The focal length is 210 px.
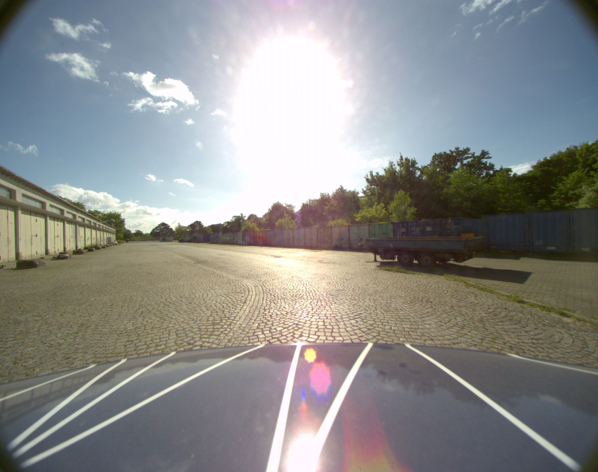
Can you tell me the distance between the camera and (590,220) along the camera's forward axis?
10849 millimetres

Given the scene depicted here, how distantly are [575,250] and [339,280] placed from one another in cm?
1373

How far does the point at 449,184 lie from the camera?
40.0 metres

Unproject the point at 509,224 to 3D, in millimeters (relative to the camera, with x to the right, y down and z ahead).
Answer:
(13170, -859, 13226)

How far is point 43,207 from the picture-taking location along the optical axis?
18.7 meters

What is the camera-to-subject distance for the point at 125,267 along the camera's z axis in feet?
39.5

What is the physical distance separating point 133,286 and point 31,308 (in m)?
2.46

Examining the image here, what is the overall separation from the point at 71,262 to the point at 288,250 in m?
17.3

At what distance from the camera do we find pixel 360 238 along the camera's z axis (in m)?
21.2

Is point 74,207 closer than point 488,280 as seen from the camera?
No

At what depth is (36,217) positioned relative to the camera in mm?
17119

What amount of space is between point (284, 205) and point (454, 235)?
202ft

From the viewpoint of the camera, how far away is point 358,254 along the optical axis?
58.5 feet

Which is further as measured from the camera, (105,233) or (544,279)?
(105,233)

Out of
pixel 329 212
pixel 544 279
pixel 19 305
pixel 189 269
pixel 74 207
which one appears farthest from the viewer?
pixel 329 212

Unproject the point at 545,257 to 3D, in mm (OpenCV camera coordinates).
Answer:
(13995, 1060, 11953)

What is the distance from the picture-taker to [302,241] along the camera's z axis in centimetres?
2845

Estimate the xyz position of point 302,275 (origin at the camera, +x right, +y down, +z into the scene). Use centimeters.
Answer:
(9, 160, 902)

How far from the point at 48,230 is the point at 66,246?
6.20 m

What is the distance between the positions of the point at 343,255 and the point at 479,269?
920cm

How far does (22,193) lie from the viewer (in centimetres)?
1487

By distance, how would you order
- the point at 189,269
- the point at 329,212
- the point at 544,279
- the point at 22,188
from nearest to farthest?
the point at 544,279 → the point at 189,269 → the point at 22,188 → the point at 329,212
